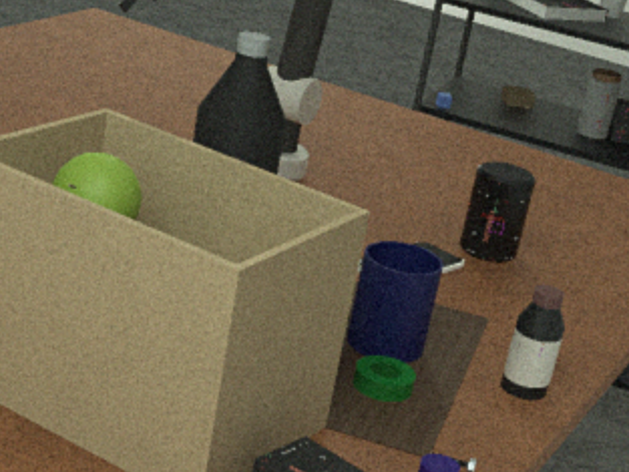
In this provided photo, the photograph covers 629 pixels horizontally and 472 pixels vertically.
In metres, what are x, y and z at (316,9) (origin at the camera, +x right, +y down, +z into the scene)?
(0.002, -0.294, 1.843)

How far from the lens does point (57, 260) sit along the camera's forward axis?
1.163m

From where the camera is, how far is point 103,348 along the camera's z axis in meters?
1.160

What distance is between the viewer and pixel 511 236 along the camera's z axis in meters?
1.751

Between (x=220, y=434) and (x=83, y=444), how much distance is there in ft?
0.469

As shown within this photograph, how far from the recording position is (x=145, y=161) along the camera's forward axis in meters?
1.338

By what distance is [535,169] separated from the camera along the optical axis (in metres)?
2.136

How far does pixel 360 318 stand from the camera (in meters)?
1.454

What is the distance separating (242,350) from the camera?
43.81 inches

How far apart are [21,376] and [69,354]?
6.7 cm

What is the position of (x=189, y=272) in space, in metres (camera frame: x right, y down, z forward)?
(-0.097, 0.028, 1.090)

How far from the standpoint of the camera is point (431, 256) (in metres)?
1.478
